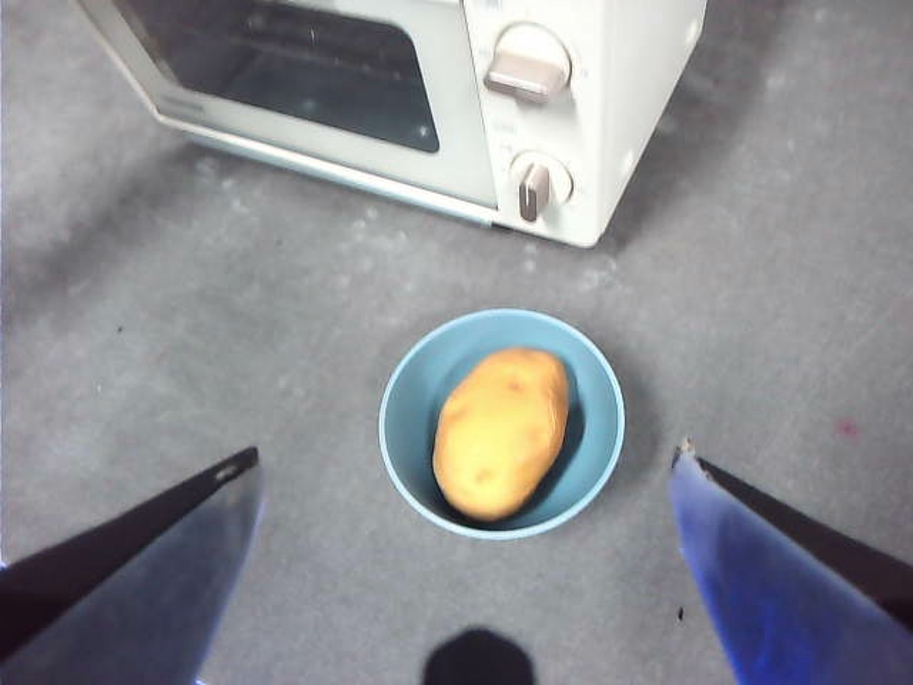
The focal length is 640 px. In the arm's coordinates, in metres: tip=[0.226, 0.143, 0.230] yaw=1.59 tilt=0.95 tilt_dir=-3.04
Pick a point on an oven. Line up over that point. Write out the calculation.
Oven: pixel (614, 86)
Spot straight below the gripper: (512, 635)
Error right in the image ~ 0.061 m
Error up in the image ~ 0.211 m
Image right, in the arm's axes = (cos(yaw), sin(yaw)) = (cos(1.59), sin(1.59)) = (-0.019, 1.000)
Image up, in the arm's axes = (-sin(yaw), cos(yaw)) = (-1.000, -0.019)
Move = error right * image right + error up * image up = 0.061 * (-0.019, 1.000) + 0.211 * (-1.000, -0.019) = (-0.212, 0.057) m
New position = tip + move = (0.226, 0.143) + (-0.212, 0.057) = (0.014, 0.200) m
Distance to move = sqrt((-0.212)**2 + 0.057**2) = 0.220 m
Lined up before moving (within 0.02 m)? 0.220 >= 0.02, so no
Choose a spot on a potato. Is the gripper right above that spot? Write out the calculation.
Potato: pixel (500, 433)
Spot straight below the gripper: (512, 635)
Error right in the image ~ 0.000 m
Error up in the image ~ 0.080 m
Image right, in the arm's axes = (cos(yaw), sin(yaw)) = (cos(1.59), sin(1.59)) = (-0.019, 1.000)
Image up, in the arm's axes = (-sin(yaw), cos(yaw)) = (-1.000, -0.019)
Move = error right * image right + error up * image up = 0.000 * (-0.019, 1.000) + 0.080 * (-1.000, -0.019) = (-0.080, -0.002) m
New position = tip + move = (0.226, 0.143) + (-0.080, -0.002) = (0.146, 0.141) m
Distance to move = sqrt((-0.080)**2 + (-0.002)**2) = 0.080 m
Lined up (within 0.02 m)? 0.080 >= 0.02, so no
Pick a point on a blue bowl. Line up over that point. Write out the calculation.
Blue bowl: pixel (407, 430)
Spot straight below the gripper: (512, 635)
Error right in the image ~ -0.050 m
Error up in the image ~ 0.094 m
Image right, in the arm's axes = (cos(yaw), sin(yaw)) = (cos(1.59), sin(1.59)) = (-0.019, 1.000)
Image up, in the arm's axes = (-sin(yaw), cos(yaw)) = (-1.000, -0.019)
Move = error right * image right + error up * image up = -0.050 * (-0.019, 1.000) + 0.094 * (-1.000, -0.019) = (-0.093, -0.052) m
New position = tip + move = (0.226, 0.143) + (-0.093, -0.052) = (0.133, 0.091) m
Distance to move = sqrt((-0.093)**2 + (-0.052)**2) = 0.107 m
Lined up before moving (within 0.02 m)? 0.107 >= 0.02, so no
